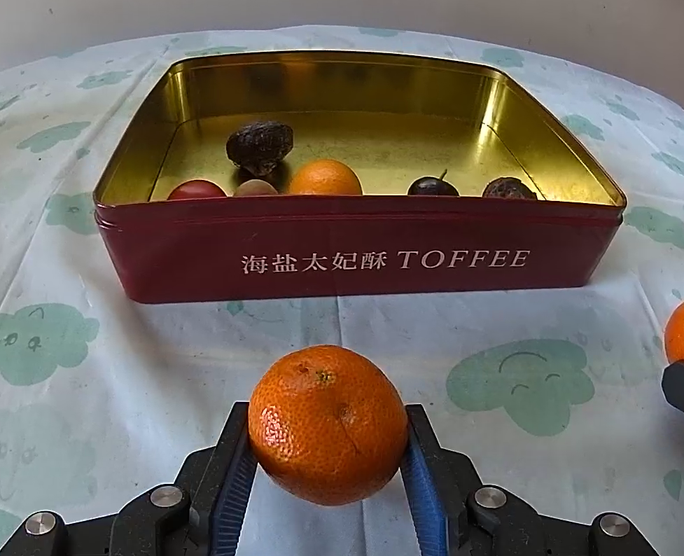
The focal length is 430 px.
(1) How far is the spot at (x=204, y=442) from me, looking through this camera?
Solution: 5.3 in
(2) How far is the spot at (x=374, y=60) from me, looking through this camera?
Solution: 10.9 in
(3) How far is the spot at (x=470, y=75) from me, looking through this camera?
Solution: 11.2 in
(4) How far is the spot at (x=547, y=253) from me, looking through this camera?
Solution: 7.0 in
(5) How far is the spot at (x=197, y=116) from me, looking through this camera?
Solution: 11.3 in
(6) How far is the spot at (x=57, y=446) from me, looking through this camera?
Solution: 4.9 in
